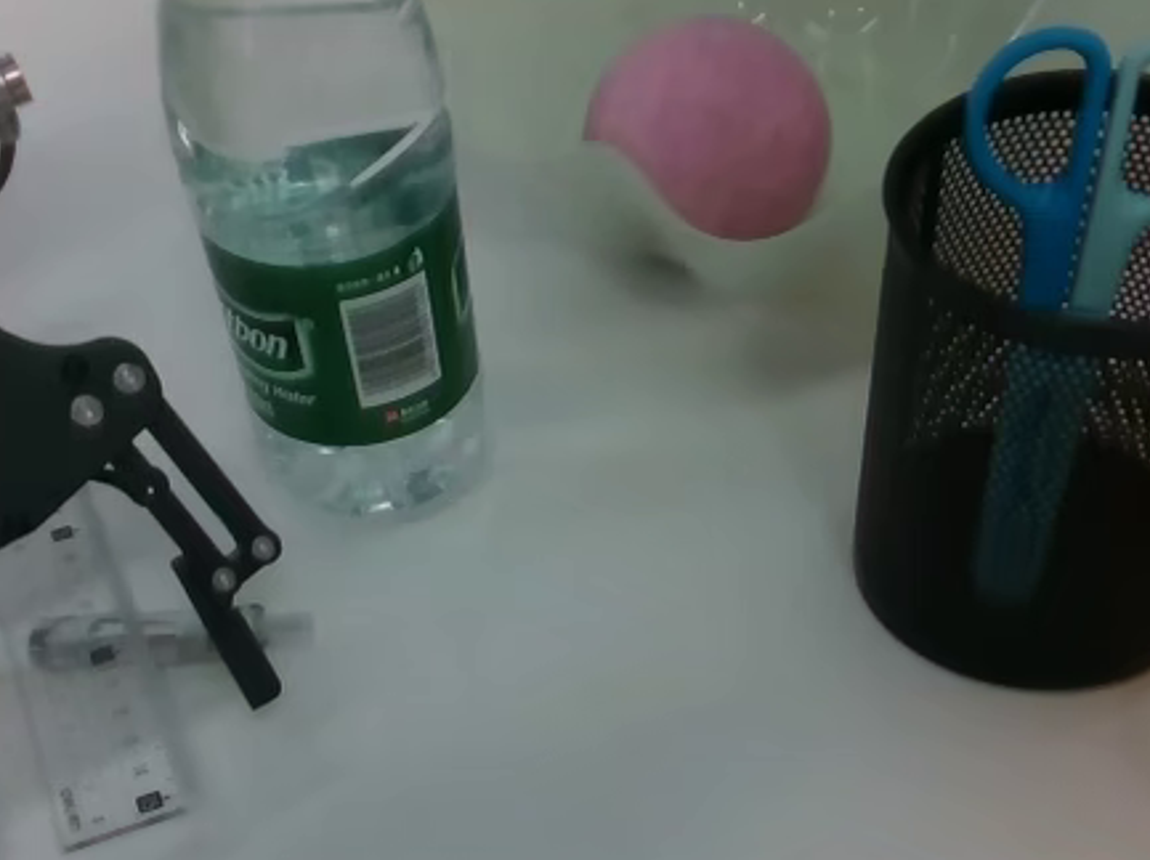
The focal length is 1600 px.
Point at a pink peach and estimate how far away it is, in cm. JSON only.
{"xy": [707, 126], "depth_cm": 41.9}
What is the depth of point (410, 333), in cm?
36.4
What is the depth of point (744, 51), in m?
0.426
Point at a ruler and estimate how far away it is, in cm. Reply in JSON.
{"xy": [112, 744], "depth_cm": 35.9}
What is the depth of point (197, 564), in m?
0.344
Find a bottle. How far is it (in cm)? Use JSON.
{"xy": [325, 240], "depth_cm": 34.1}
